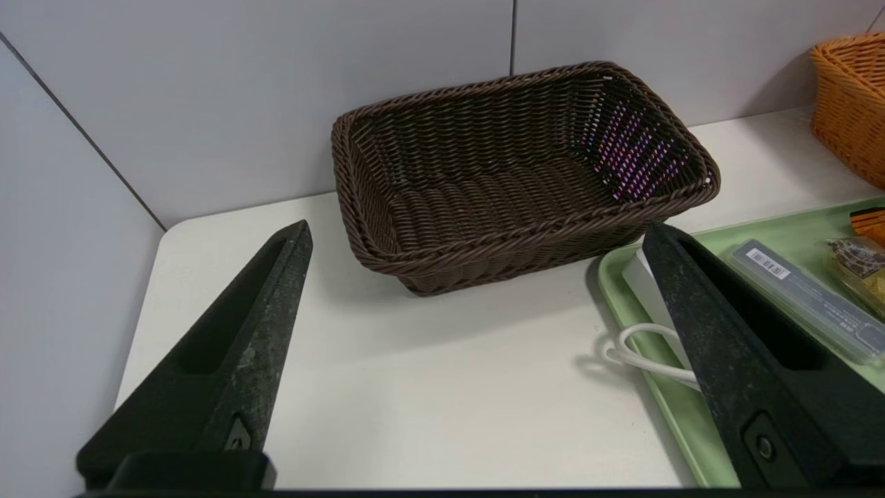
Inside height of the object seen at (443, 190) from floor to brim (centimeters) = 9
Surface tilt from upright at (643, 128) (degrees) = 10
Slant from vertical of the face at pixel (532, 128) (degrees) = 8
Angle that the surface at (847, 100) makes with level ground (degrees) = 70
